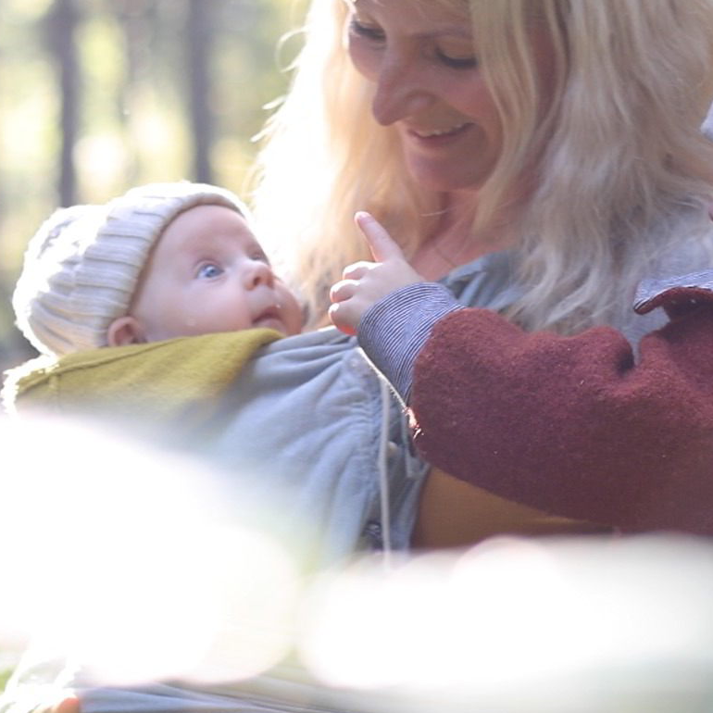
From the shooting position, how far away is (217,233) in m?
2.38

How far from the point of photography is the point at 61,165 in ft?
62.6

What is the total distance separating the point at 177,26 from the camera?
27.3 m

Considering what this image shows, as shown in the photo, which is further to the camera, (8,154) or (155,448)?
(8,154)

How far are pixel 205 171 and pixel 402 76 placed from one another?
54.9 feet

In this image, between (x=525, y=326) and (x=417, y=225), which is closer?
(x=525, y=326)

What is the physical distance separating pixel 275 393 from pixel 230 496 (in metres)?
0.16

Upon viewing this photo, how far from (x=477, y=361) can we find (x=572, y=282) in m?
0.35

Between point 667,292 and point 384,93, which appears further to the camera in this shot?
point 384,93

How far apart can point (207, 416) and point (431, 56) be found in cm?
59

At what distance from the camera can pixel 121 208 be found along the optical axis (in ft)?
7.75

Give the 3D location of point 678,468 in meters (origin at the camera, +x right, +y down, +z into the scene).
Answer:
(0.34, 0.12, 1.76)

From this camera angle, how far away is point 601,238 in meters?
2.18

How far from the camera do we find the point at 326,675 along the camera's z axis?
2.13 metres

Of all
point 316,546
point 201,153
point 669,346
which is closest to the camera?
point 669,346

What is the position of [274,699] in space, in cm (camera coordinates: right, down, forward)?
(-11, 45, 214)

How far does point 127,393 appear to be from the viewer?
7.35 ft

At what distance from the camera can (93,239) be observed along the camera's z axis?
234 centimetres

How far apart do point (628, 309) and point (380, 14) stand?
567 millimetres

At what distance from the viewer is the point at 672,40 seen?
230 cm

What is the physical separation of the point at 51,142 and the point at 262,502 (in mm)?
26667

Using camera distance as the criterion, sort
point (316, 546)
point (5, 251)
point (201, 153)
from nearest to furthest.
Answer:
point (316, 546) → point (201, 153) → point (5, 251)

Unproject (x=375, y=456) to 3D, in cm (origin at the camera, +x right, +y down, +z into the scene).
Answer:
(3, 14, 221)
